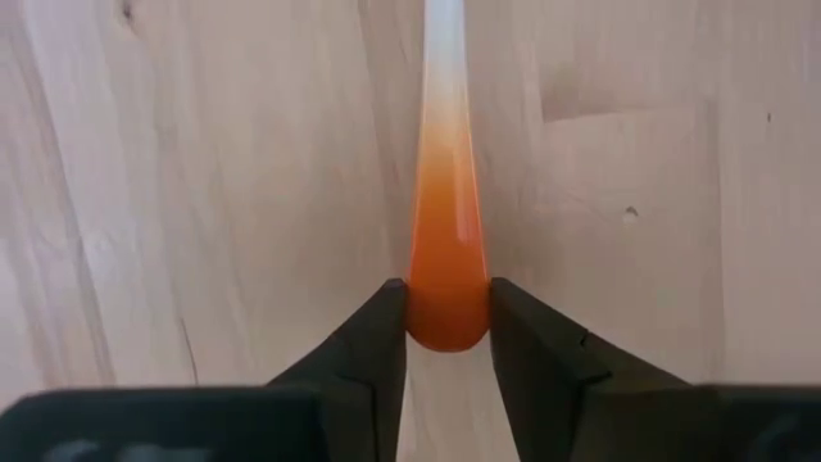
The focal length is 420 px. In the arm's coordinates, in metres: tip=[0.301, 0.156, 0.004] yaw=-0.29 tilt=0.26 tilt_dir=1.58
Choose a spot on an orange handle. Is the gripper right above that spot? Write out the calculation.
Orange handle: pixel (449, 275)
Spot straight below the gripper: (447, 301)
Offset right in the picture ~ 0.001 m
Offset up in the picture ~ 0.009 m
Picture right, in the arm's axes = (cos(yaw), sin(yaw)) = (cos(-0.29), sin(-0.29)) = (0.958, -0.286)
Picture up, in the arm's axes = (-sin(yaw), cos(yaw)) = (0.286, 0.958)
Move = offset right * picture right + offset up * picture up = 0.001 * (0.958, -0.286) + 0.009 * (0.286, 0.958) = (0.004, 0.008) m
Goal = tip + move = (0.301, 0.156) + (0.004, 0.008) = (0.305, 0.164) m
Length of the move = sqrt(0.004**2 + 0.008**2) = 0.009 m
Lined up (within 0.02 m)? 0.009 < 0.02, so yes
